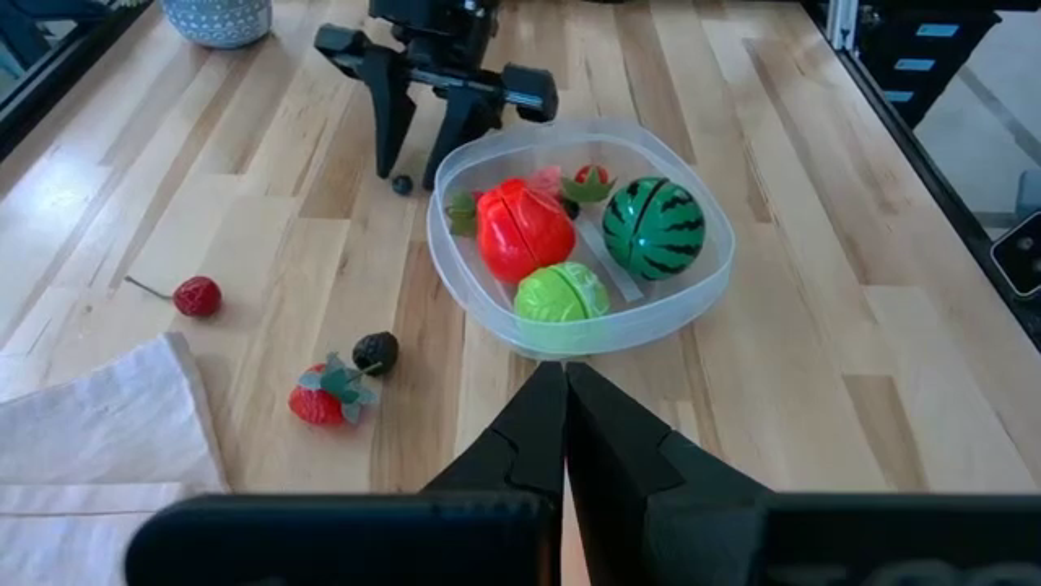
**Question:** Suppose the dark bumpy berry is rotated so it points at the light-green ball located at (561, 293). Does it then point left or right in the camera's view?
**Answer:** Right

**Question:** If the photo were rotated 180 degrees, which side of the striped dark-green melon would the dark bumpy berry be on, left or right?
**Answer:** Right

